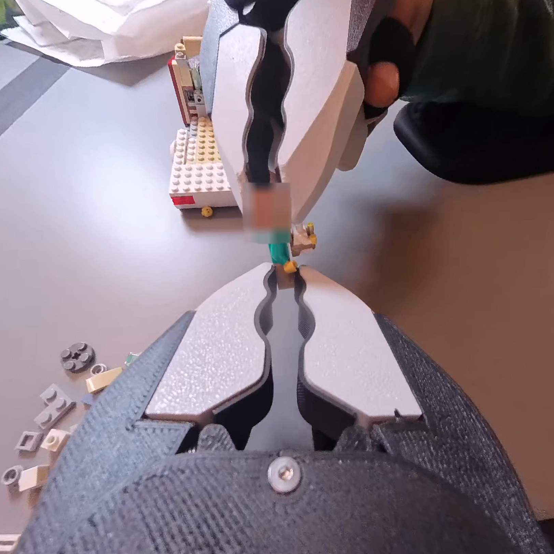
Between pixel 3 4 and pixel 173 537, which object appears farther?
pixel 3 4

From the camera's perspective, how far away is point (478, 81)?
0.735 feet

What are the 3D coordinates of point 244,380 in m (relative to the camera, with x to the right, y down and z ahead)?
(-0.008, 0.027, 0.071)

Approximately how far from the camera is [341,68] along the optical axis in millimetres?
96

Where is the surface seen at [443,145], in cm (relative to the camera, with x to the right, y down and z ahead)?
(15.5, -12.1, 25.3)

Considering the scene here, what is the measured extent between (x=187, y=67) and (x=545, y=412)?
34.7 cm

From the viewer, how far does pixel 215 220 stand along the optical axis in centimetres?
22.2

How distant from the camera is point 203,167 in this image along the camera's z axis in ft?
0.72

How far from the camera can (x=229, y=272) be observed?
196 millimetres

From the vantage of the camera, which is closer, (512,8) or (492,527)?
(492,527)

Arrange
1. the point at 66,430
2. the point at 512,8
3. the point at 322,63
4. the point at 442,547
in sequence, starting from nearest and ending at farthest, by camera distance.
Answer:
the point at 442,547 < the point at 322,63 < the point at 66,430 < the point at 512,8

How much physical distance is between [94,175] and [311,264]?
8.02 inches

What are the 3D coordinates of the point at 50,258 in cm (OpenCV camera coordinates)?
(-15.8, -1.2, 19.9)

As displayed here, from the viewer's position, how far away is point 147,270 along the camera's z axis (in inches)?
7.67

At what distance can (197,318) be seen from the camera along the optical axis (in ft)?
0.30

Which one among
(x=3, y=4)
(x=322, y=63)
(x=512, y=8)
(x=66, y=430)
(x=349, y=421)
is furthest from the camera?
(x=3, y=4)

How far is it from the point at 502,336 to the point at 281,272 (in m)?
0.16

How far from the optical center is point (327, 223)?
22.2 cm

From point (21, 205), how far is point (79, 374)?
158mm

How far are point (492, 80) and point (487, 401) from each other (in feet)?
0.82

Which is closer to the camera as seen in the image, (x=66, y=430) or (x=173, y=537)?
(x=173, y=537)

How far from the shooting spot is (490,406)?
0.15 meters

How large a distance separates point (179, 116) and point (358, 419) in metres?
0.34
